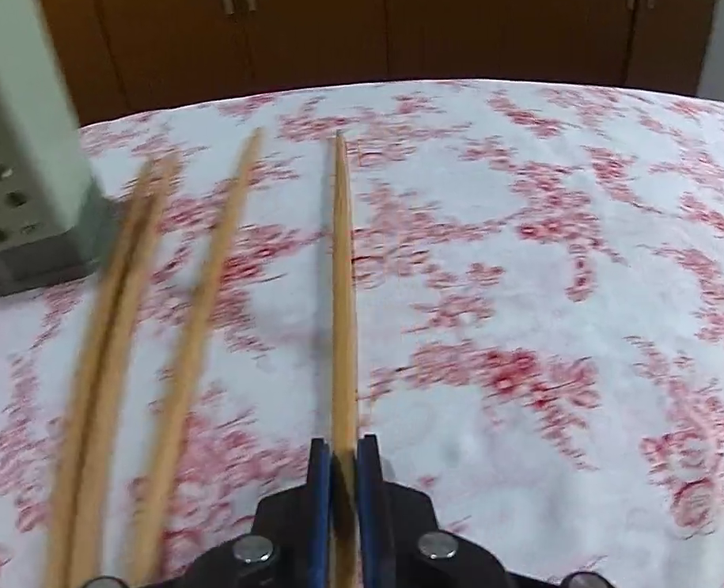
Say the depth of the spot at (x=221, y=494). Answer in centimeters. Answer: 12.3 centimeters
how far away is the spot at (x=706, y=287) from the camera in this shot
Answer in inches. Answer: 6.8 inches
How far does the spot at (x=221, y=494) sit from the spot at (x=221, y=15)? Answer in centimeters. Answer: 130.1 centimeters
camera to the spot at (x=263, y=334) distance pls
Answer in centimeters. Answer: 16.2 centimeters
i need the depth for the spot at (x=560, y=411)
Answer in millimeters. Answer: 137 millimeters
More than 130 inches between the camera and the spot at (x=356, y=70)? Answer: no
